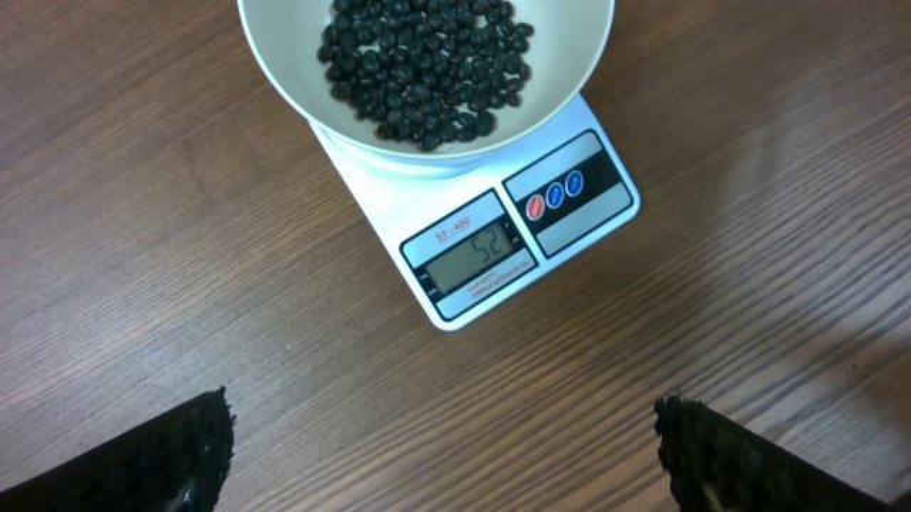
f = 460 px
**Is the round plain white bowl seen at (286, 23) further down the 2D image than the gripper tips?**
No.

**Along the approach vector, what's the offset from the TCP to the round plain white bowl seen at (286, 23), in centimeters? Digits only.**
19.1

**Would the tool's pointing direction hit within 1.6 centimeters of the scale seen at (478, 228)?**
No.

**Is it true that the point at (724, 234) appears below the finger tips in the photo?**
No.

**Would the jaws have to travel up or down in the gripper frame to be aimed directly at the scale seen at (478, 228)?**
down

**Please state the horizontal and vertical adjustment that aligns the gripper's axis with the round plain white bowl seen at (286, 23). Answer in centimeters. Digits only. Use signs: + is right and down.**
[-8.6, -7.6]

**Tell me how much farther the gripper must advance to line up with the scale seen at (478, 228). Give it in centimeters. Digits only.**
18.7

